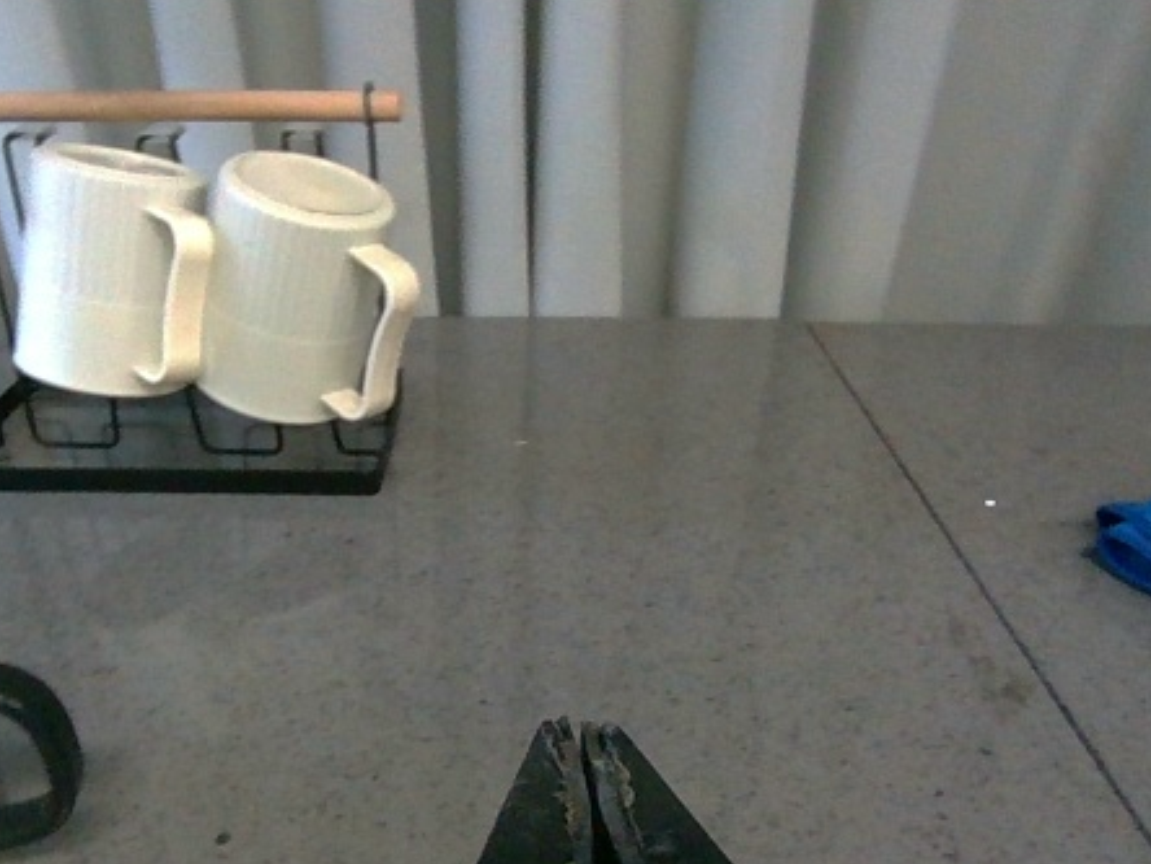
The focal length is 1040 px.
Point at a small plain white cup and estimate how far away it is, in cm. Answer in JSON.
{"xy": [120, 242], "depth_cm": 42.9}
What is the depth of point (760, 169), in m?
0.66
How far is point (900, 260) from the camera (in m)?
0.70
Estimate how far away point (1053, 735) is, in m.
0.35
